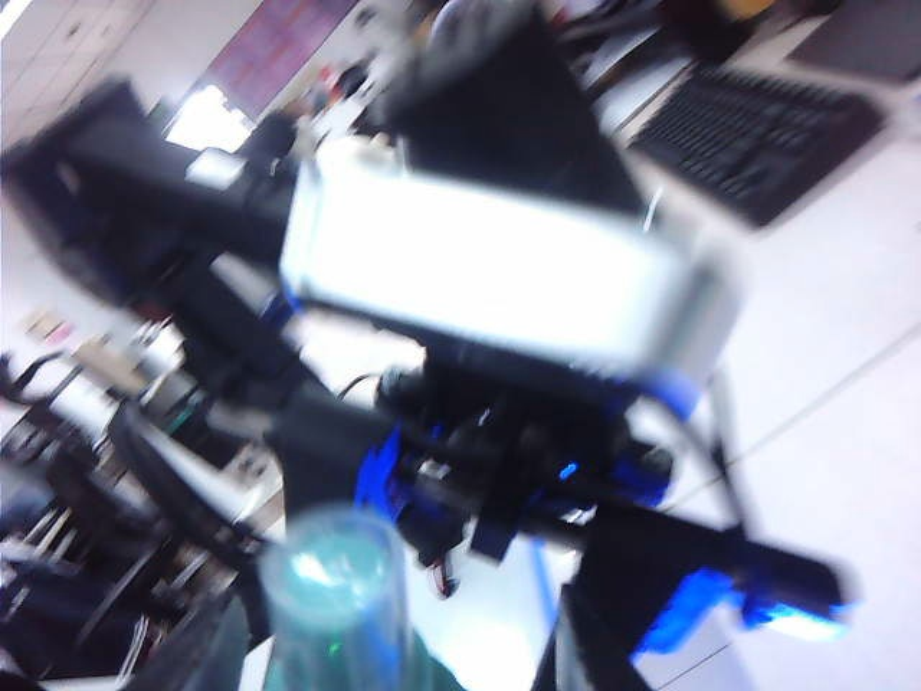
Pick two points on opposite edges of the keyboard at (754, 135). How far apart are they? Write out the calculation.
Actual size ≈ 13.8 cm
Edge pixels: (716, 197), (789, 80)
Size in the image = √((789 - 716)² + (197 - 80)²) = 138 px
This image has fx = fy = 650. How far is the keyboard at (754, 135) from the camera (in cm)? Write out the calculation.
Depth = focal length × actual size / size in the image = 650 × 13.8 / 138 = 65.0 cm
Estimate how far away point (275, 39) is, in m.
4.904
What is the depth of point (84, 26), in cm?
480.9
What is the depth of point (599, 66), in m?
1.171
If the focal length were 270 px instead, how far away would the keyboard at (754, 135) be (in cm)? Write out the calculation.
Depth = focal length × actual size / size in the image = 270 × 13.8 / 138 = 27.0 cm
